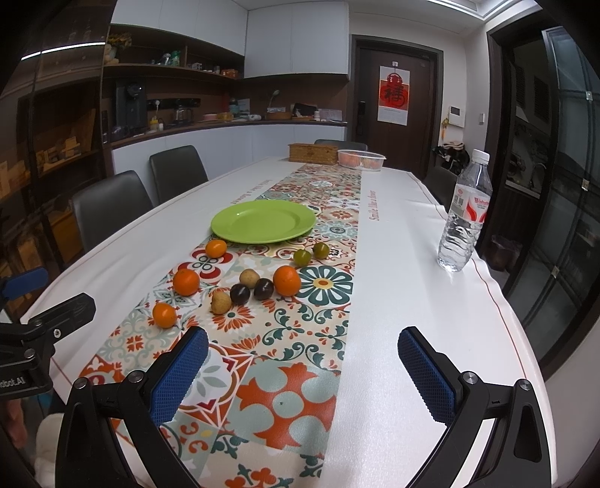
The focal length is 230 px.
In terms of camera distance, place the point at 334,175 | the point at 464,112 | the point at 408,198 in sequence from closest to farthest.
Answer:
the point at 408,198 < the point at 334,175 < the point at 464,112

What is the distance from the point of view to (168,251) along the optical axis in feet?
1.30

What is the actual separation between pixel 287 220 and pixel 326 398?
1.257 feet

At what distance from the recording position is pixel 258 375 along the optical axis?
207 mm

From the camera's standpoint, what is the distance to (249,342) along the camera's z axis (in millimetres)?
242

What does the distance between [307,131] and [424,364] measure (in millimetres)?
2244

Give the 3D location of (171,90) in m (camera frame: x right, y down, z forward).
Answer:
(-1.072, -1.365, 1.274)

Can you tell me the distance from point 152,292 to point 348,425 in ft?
1.04

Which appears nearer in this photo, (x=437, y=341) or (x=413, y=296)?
(x=437, y=341)

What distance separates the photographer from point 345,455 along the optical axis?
13.9cm

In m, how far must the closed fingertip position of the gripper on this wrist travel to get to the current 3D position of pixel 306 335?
0.14

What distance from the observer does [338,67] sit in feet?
5.02

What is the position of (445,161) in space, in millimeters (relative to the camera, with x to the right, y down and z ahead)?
(1372, -935, 1786)

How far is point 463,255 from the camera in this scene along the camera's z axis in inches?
13.53

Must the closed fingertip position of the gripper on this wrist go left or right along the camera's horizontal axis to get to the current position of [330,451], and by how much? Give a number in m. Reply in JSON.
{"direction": "right", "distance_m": 0.021}

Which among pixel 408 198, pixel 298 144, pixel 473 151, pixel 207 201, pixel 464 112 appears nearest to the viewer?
pixel 473 151

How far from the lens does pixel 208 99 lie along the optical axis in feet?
5.77

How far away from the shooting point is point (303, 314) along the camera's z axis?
0.28 metres

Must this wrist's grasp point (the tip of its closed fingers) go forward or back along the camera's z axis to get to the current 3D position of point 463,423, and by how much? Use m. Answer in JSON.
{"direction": "back", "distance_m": 0.088}

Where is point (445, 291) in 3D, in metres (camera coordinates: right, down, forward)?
(0.230, 0.054, 0.322)

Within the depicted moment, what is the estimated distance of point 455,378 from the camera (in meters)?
0.06

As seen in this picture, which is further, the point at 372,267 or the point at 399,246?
the point at 399,246

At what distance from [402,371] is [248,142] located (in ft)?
7.25

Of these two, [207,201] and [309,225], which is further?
[207,201]

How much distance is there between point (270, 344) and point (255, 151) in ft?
7.43

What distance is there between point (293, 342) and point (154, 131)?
1.74 m

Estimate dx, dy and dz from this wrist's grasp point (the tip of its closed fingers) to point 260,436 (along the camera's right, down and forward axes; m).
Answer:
(-0.038, 0.116, 0.024)
